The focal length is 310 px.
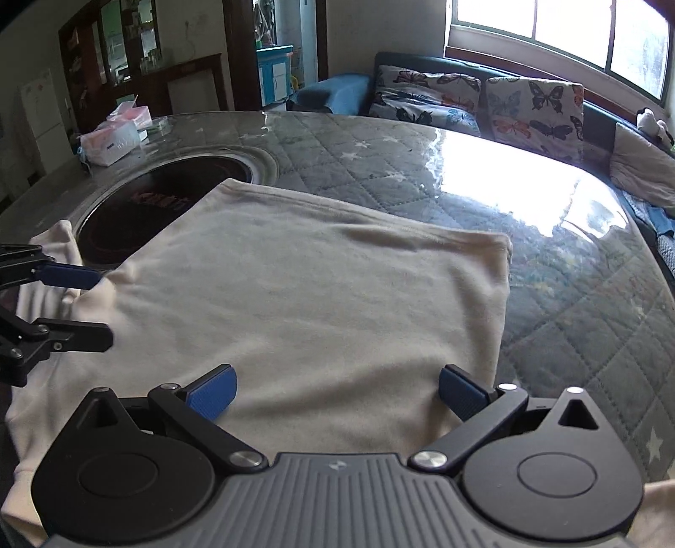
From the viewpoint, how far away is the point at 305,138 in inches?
16.01

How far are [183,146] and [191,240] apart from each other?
0.308 meters

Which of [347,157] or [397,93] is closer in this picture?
[347,157]

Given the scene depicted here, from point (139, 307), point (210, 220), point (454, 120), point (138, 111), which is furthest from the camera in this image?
point (454, 120)

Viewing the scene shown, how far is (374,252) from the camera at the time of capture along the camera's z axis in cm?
22.3

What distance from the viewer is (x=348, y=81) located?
1394 mm

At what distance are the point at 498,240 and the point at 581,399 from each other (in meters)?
0.176

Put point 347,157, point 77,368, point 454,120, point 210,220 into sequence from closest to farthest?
point 77,368 < point 210,220 < point 347,157 < point 454,120

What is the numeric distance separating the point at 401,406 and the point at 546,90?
6.271 feet

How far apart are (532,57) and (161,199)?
105.57 inches

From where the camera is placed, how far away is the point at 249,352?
16.8cm

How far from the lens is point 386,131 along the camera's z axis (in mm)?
424

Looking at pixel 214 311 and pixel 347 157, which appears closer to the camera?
pixel 214 311

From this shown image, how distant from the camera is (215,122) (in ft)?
1.708

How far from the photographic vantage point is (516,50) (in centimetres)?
154.9

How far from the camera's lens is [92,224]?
299 millimetres

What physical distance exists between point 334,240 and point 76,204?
42.1cm

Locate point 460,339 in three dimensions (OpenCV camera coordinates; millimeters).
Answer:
(70, 27, 168)

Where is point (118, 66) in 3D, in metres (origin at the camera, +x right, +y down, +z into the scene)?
(-2.940, -3.047, 2.597)

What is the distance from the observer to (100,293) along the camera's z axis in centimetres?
18.9

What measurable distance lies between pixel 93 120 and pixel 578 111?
482.3cm

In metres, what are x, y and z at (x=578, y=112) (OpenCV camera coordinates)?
(1.355, -1.010, 1.141)

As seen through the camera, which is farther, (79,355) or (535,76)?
(535,76)
